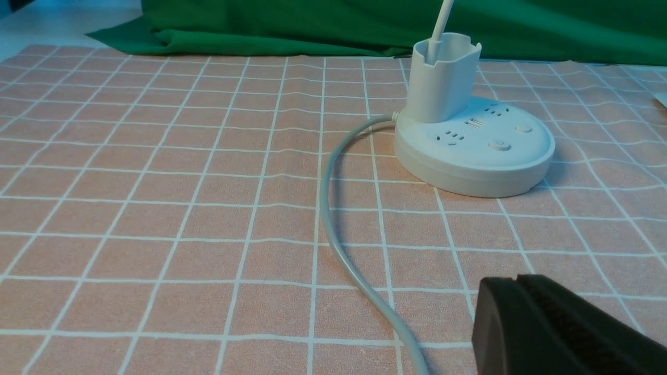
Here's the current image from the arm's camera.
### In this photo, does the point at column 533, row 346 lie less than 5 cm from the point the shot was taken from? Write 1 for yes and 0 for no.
0

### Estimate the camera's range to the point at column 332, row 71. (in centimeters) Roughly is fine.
Approximately 57 cm.

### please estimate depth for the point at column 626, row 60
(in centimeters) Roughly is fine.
About 60 cm from the camera.

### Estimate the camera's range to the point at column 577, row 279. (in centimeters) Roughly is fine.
Close to 31 cm.

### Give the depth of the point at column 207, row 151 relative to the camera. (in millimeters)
About 417 mm.

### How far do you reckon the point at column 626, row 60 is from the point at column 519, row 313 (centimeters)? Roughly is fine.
About 64 cm.

